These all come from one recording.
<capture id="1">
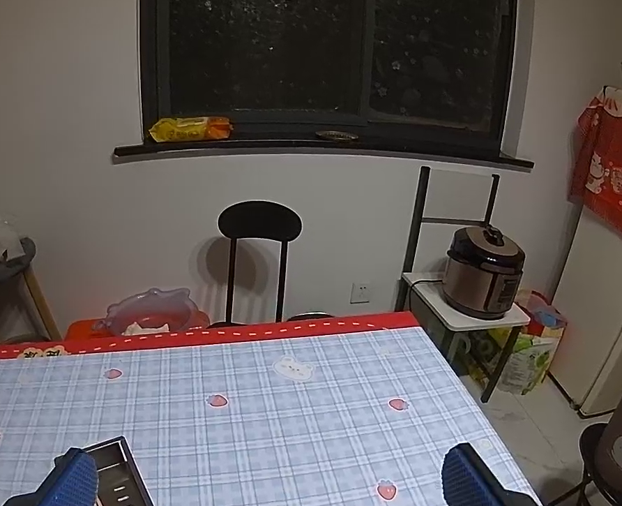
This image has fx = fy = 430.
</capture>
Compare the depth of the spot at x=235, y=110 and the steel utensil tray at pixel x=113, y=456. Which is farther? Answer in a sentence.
Of the pair the spot at x=235, y=110 and the steel utensil tray at pixel x=113, y=456, the one farther out is the spot at x=235, y=110.
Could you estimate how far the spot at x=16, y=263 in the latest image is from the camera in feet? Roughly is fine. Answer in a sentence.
Seen from the camera, the spot at x=16, y=263 in the latest image lies at a depth of 3 ft.
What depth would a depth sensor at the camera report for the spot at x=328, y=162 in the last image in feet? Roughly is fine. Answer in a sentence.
In camera coordinates, the spot at x=328, y=162 in the last image has a depth of 5 ft.
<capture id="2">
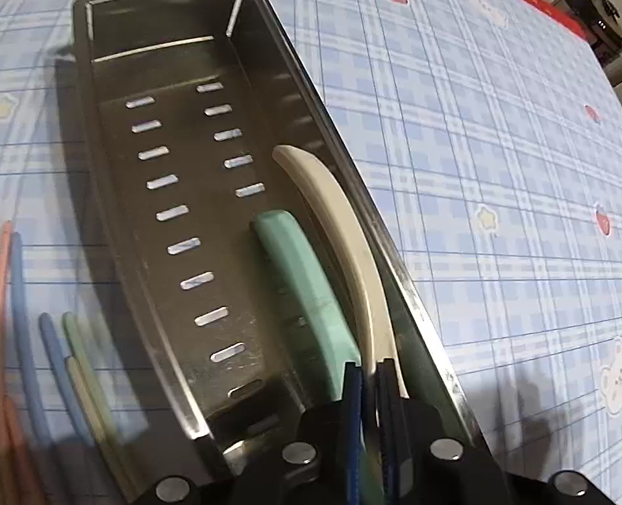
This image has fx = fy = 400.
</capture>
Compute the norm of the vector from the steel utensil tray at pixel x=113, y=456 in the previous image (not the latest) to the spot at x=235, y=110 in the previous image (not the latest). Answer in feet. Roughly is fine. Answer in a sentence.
The steel utensil tray at pixel x=113, y=456 in the previous image (not the latest) and the spot at x=235, y=110 in the previous image (not the latest) are 4 ft apart.
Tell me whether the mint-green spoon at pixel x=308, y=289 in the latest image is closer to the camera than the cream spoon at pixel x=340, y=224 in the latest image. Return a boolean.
false
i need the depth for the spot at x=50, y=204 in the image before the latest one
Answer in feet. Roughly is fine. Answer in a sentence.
The spot at x=50, y=204 in the image before the latest one lies at roughly 4 ft from the camera.
